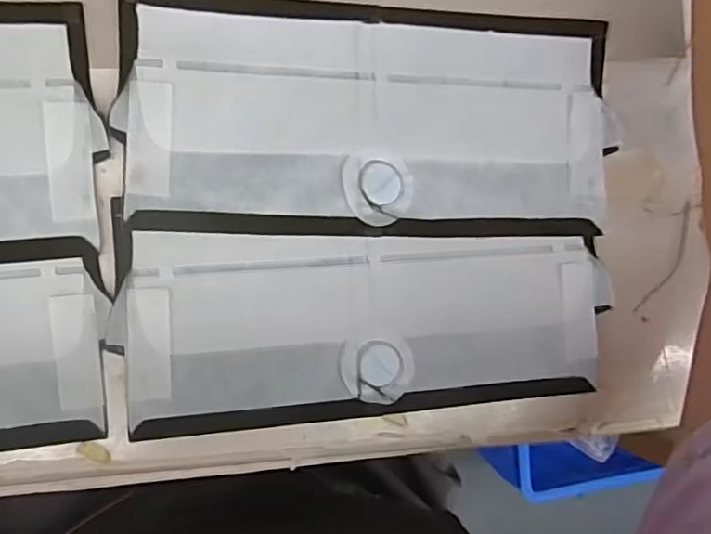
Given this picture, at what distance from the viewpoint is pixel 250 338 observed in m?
0.276

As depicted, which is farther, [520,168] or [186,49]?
[520,168]

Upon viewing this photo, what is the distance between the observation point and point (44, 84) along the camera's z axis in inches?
10.04

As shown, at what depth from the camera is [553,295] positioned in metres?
0.314

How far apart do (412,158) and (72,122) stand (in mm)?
155

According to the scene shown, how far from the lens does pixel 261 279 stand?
278 millimetres

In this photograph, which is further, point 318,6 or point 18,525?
point 18,525

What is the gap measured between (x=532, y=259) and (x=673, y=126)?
126 mm

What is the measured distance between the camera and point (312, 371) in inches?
11.13

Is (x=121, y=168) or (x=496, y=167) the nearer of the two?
(x=121, y=168)

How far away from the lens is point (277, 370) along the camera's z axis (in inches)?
10.94

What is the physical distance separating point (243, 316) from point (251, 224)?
0.139ft

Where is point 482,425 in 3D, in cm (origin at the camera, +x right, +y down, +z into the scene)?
(6.3, 8.1, 30.7)

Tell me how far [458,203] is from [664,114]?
0.147 m

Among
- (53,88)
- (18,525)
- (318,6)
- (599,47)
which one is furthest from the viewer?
(18,525)

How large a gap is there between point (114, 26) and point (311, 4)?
3.50 inches

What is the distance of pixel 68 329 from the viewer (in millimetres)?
254

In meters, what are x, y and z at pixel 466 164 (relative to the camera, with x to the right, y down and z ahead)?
(0.053, -0.049, 0.305)

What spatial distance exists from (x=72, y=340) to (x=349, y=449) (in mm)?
138

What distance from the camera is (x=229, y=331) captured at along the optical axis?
0.274 metres

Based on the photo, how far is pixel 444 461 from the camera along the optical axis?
22.49 inches

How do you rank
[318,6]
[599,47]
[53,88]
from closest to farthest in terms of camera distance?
1. [53,88]
2. [318,6]
3. [599,47]

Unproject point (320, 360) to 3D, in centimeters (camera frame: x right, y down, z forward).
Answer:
(-1.7, 4.5, 28.4)
